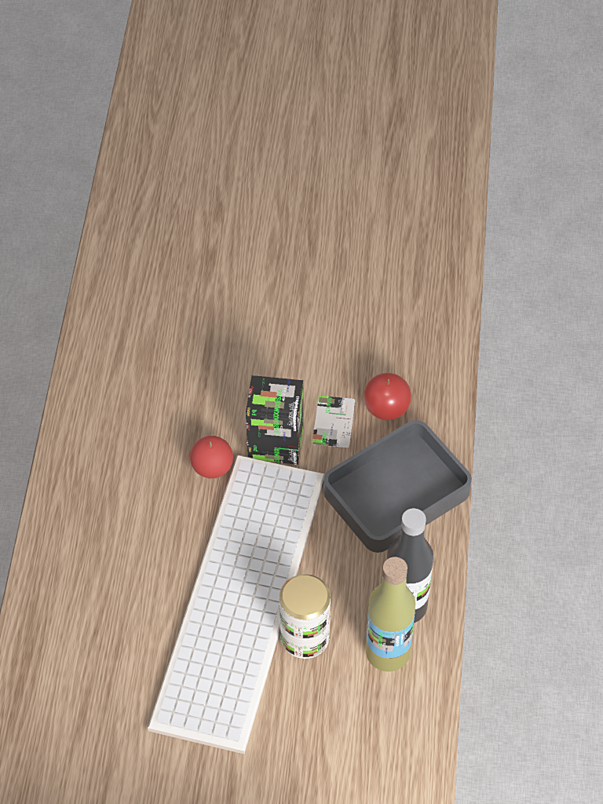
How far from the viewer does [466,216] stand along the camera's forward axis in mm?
2853

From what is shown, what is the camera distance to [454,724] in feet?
7.773

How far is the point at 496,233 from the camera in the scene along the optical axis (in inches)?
150.54

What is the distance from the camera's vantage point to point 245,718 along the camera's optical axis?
7.728ft

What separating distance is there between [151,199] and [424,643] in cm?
87.8

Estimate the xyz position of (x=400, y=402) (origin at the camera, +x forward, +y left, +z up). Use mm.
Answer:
(2593, -141, -1)

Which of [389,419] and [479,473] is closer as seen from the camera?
[389,419]

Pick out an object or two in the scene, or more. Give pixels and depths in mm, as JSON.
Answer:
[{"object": "box", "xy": [275, 419], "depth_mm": 2504}, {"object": "bottle", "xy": [390, 619], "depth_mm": 2293}]

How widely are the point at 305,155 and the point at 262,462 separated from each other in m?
0.596

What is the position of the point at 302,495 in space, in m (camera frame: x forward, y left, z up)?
(2.548, -0.002, -0.132)

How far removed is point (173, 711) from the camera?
236.5 centimetres

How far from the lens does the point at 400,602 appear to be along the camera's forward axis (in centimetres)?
227.8

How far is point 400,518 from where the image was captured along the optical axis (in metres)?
2.541

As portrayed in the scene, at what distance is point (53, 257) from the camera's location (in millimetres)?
3789

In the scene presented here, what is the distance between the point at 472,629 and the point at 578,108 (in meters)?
1.323

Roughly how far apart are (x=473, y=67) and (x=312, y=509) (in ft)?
2.989

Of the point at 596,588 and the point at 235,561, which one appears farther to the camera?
the point at 596,588

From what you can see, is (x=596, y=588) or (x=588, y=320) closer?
(x=596, y=588)
